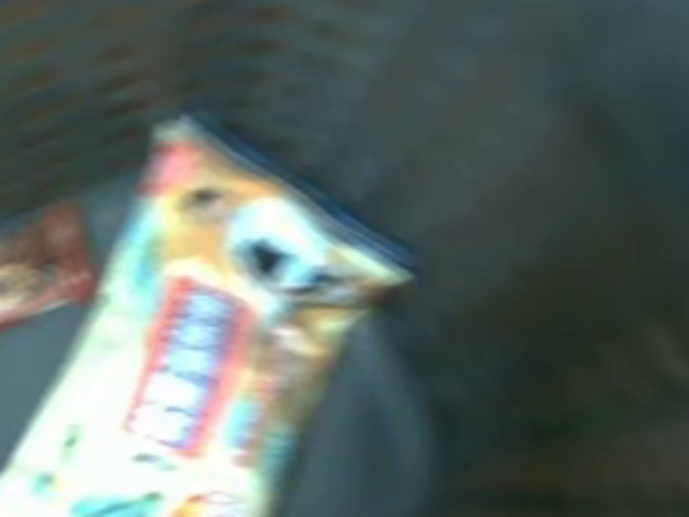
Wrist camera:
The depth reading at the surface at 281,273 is 39.8 cm.
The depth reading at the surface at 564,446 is 33.6 cm.
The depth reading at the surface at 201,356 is 37.8 cm.
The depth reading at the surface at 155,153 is 42.0 cm.
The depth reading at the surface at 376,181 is 39.3 cm.
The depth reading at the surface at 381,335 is 43.9 cm.
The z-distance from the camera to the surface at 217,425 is 37.3 cm.
